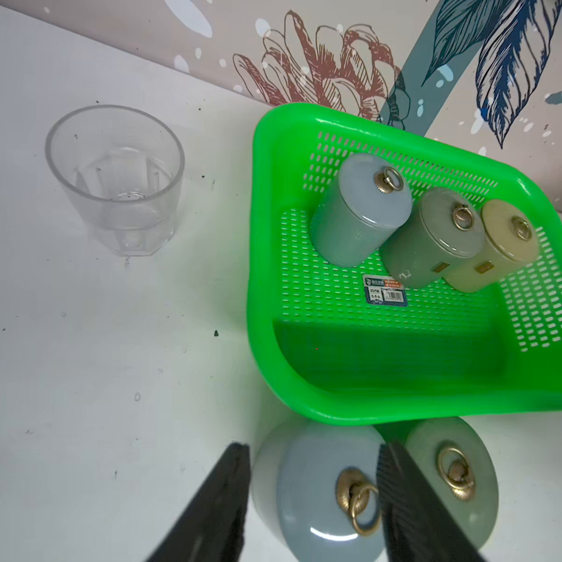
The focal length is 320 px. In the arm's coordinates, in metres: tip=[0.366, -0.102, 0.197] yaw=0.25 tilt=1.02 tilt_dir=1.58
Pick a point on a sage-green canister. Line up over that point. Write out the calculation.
Sage-green canister: pixel (439, 239)
Spot straight below the gripper: (229, 457)
Gap right in the picture ≈ 0.153 m
Gap up in the picture ≈ 0.164 m
Picture right, in the arm's axes = (cos(yaw), sin(yaw)) = (cos(0.25), sin(0.25)) = (0.969, 0.247)
Picture up, in the arm's axes = (-sin(yaw), cos(yaw)) = (-0.247, 0.969)
Move = gap right × picture right + gap up × picture up = 0.153 × (0.969, 0.247) + 0.164 × (-0.247, 0.969) = (0.108, 0.197) m
Target = tip + move = (0.366, -0.102) + (0.108, 0.197) = (0.474, 0.095) m
Distance to move = √(0.108² + 0.197²) = 0.225 m
Already lined up (within 0.02 m)? 0.225 ≥ 0.02, so no
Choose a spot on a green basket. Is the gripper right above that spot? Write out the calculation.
Green basket: pixel (507, 348)
Spot straight below the gripper: (229, 457)
Gap right in the picture ≈ 0.317 m
Gap up in the picture ≈ 0.109 m
Picture right, in the arm's axes = (cos(yaw), sin(yaw)) = (cos(0.25), sin(0.25)) = (0.969, 0.247)
Picture up, in the arm's axes = (-sin(yaw), cos(yaw)) = (-0.247, 0.969)
Move = gap right × picture right + gap up × picture up = 0.317 × (0.969, 0.247) + 0.109 × (-0.247, 0.969) = (0.280, 0.184) m
Target = tip + move = (0.366, -0.102) + (0.280, 0.184) = (0.646, 0.082) m
Distance to move = √(0.280² + 0.184²) = 0.335 m
Lined up (within 0.02 m)? 0.335 ≥ 0.02, so no
